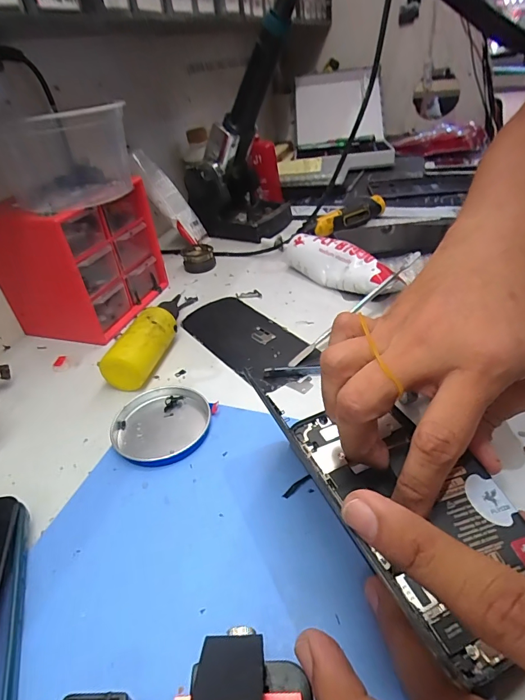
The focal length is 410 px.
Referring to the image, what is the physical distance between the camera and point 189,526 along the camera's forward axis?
21.8cm

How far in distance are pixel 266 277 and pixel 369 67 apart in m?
0.911

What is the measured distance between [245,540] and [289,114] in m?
0.954

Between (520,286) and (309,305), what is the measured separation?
21.2 cm

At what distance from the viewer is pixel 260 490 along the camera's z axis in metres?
0.231

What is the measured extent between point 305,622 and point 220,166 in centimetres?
51.4

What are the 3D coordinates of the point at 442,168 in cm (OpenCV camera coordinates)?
(32.1, -32.3, 72.1)

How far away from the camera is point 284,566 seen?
7.71 inches

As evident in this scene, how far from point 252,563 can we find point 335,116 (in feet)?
3.456

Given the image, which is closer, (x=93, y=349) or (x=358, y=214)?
(x=93, y=349)

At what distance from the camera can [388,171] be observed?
29.54 inches

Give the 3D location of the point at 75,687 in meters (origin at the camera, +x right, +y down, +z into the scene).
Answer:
(-0.076, 0.138, 0.165)

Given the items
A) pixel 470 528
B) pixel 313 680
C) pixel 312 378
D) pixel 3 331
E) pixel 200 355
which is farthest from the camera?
pixel 3 331

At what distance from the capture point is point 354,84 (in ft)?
3.376

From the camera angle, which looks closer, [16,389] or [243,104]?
[16,389]

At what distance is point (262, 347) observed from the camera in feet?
1.146

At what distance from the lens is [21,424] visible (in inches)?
12.24

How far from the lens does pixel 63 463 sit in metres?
0.272

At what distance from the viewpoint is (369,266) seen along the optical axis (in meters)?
0.394

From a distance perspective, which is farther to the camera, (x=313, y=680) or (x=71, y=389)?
(x=71, y=389)

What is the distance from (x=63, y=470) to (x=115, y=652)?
126 mm

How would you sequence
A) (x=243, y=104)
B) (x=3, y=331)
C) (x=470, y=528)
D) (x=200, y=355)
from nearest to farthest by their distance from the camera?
(x=470, y=528)
(x=200, y=355)
(x=3, y=331)
(x=243, y=104)

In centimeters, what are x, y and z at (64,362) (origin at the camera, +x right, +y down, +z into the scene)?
(-17.7, 1.1, 36.3)
